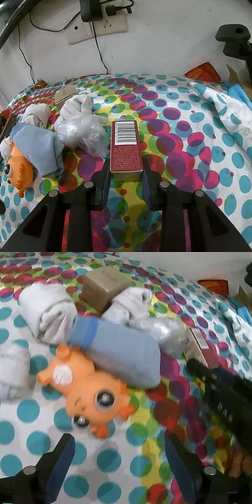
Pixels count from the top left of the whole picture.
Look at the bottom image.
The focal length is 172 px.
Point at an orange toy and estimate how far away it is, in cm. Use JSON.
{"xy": [89, 390], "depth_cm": 13.2}
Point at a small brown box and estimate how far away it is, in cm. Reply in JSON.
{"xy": [103, 286], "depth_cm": 17.8}
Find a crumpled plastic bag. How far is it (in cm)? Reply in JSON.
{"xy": [167, 331], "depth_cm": 18.5}
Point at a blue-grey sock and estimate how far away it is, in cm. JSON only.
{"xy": [122, 348], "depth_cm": 14.2}
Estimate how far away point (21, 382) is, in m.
0.131
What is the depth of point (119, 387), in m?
0.143
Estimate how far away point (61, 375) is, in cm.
13.8
